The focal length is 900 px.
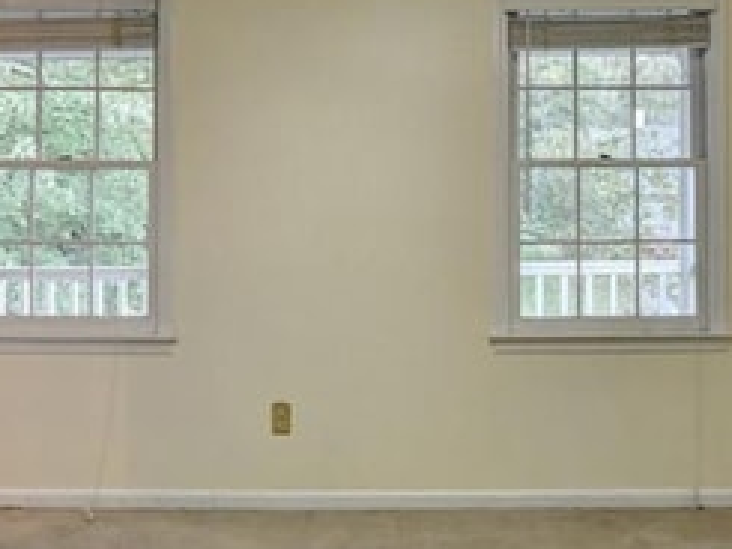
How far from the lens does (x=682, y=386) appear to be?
359 cm

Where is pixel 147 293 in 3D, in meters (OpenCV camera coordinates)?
(-0.87, 0.06, 3.63)

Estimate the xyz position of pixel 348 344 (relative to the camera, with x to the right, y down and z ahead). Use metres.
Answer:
(-0.07, 0.26, 3.60)

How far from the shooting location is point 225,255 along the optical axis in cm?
358

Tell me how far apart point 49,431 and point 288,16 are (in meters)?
1.89

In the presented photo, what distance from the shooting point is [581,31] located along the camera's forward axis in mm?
3472

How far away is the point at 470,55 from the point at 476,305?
0.99m

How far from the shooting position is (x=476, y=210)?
353 cm

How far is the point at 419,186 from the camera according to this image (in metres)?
3.53

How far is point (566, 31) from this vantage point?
347 cm

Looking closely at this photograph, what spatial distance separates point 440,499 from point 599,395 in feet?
2.43

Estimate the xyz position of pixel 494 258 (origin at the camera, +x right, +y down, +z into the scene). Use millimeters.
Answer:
(506, -75, 3547)

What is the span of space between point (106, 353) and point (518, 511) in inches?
67.8

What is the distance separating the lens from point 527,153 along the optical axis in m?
3.56

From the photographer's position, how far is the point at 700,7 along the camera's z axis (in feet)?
11.3

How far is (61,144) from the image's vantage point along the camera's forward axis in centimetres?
360

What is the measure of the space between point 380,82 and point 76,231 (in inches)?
53.6

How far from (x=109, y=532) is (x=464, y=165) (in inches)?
74.8
